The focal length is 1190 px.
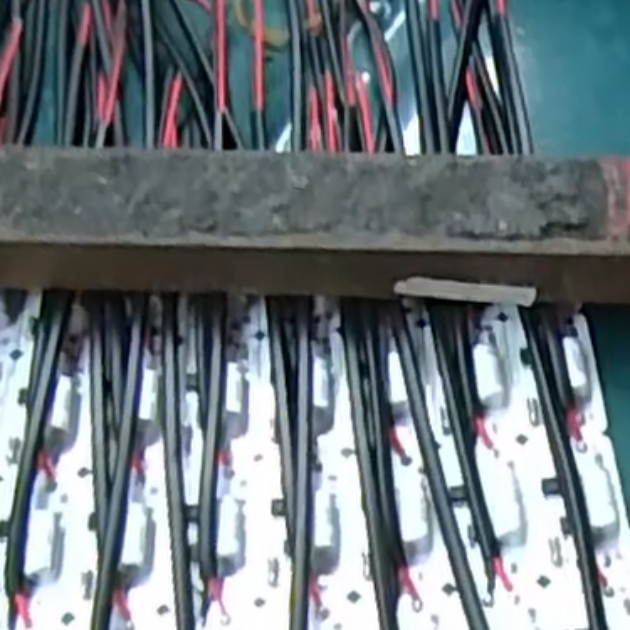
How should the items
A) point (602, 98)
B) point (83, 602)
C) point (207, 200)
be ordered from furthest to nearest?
point (602, 98)
point (207, 200)
point (83, 602)

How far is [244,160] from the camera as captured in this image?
288mm

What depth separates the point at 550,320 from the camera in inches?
10.91

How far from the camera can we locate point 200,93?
33.6 cm

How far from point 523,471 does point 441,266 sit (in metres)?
0.050

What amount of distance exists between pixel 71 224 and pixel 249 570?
0.090 m

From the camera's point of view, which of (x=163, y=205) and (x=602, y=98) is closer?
(x=163, y=205)

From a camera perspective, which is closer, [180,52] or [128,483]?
[128,483]

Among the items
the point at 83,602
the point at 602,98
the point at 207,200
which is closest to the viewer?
the point at 83,602

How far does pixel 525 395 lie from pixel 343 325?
4.7 cm

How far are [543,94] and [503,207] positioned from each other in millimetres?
77

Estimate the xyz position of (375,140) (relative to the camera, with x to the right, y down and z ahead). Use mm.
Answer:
(17, -49, 331)

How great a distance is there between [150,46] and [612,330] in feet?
0.526

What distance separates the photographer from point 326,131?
1.086ft

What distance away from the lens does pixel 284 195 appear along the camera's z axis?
27.9 cm

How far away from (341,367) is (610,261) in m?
0.067

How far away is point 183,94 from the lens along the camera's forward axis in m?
0.337

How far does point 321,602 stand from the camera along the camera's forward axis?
0.246 meters

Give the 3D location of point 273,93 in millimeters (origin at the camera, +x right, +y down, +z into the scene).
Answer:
(-12, -64, 346)

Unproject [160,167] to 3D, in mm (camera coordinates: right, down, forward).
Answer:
(-37, -36, 290)

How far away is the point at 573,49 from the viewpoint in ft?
1.128

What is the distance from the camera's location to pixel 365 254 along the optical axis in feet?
0.886

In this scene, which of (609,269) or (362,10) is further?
(362,10)
